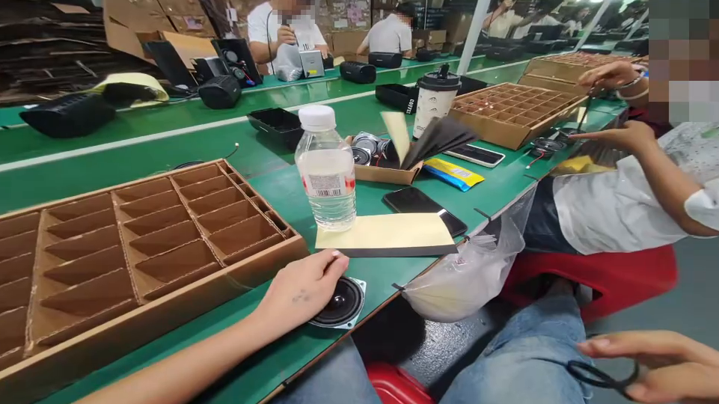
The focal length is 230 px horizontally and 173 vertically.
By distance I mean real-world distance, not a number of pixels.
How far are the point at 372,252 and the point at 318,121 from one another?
24.7 centimetres

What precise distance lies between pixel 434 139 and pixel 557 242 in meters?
0.54

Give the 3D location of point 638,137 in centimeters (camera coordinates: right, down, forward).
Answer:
(57.0, -17.5, 45.4)

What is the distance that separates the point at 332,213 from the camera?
311 millimetres

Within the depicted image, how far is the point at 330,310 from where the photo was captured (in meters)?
0.25

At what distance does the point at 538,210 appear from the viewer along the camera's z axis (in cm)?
63.6

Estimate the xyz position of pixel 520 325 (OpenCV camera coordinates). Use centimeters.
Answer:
(45.8, 46.6, 63.4)

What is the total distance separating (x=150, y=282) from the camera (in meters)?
0.26

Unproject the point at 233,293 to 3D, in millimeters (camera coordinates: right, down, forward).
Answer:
(-144, 139, 271)

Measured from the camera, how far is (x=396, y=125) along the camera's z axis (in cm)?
43.2

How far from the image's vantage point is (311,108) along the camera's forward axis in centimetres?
21.4

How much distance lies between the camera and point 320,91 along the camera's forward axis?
54.68 inches

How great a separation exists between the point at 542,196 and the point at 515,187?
0.30 metres

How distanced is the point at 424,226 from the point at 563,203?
0.52 metres

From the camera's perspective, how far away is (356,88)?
4.346 feet

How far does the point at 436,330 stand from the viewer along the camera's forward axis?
848 mm
